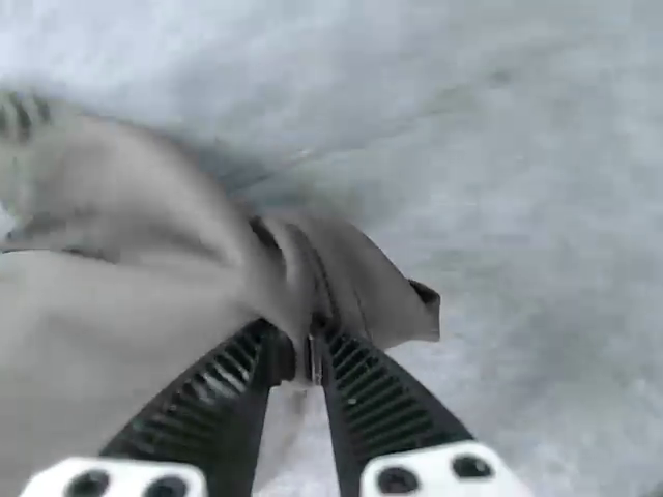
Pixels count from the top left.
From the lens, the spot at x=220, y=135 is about 0.241m away.
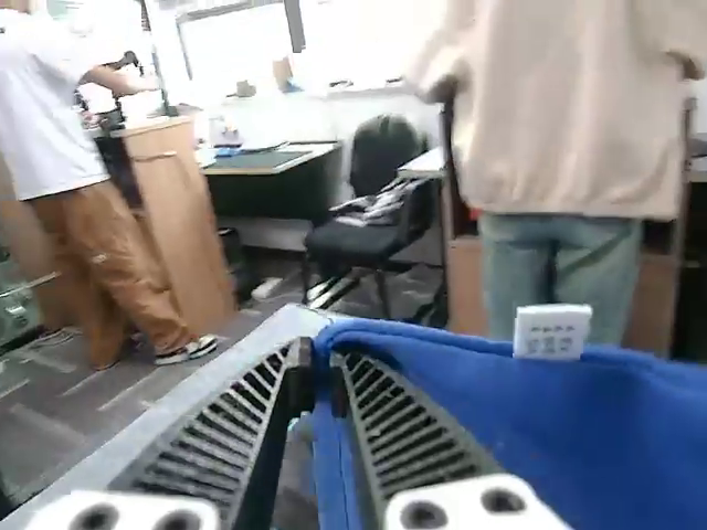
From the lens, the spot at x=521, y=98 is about 0.952m away.
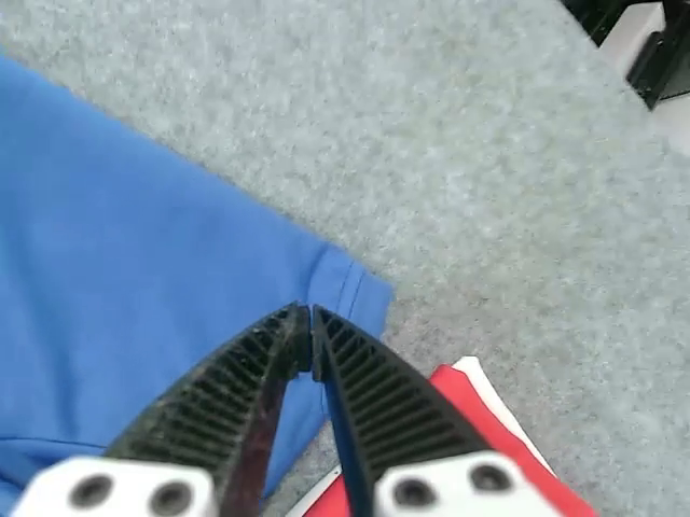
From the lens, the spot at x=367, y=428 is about 0.090m away.
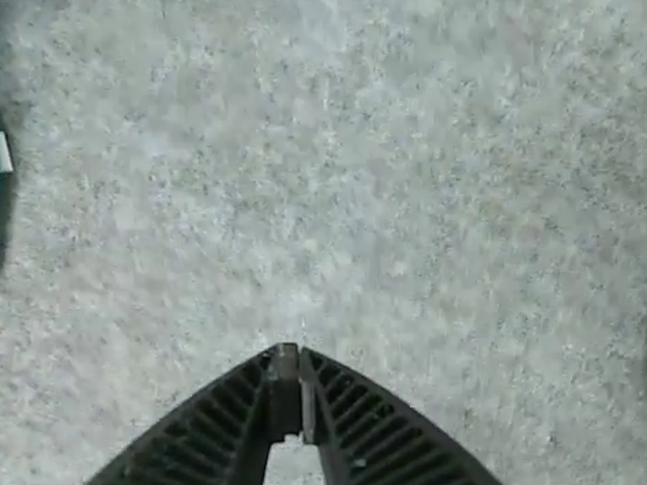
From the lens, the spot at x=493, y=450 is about 0.249m away.
